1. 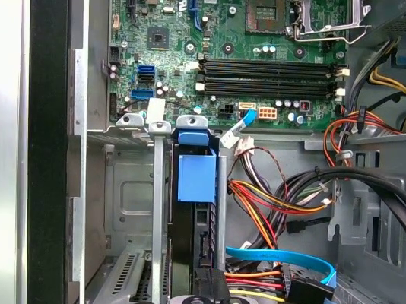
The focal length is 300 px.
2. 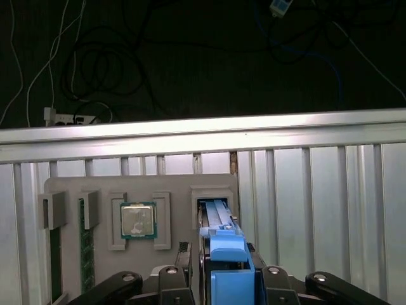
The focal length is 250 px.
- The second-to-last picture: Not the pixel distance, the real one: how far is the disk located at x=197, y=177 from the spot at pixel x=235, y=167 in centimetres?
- I get 15.5 cm.
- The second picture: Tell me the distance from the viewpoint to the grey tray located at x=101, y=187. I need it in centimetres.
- Close to 26.7 cm.
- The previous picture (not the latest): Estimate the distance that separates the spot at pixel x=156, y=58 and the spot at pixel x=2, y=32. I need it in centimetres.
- The distance is about 17.3 cm.
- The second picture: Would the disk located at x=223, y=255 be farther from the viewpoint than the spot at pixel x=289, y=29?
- No
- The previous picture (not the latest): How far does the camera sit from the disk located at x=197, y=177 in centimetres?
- I'd say 16.7 cm.
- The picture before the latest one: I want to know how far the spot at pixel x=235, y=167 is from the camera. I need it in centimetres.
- Looks like 31.7 cm.
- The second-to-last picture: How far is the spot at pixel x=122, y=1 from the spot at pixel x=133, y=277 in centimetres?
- About 26.1 cm.
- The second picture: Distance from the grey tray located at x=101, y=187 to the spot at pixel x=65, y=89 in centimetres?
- approx 103.0 cm
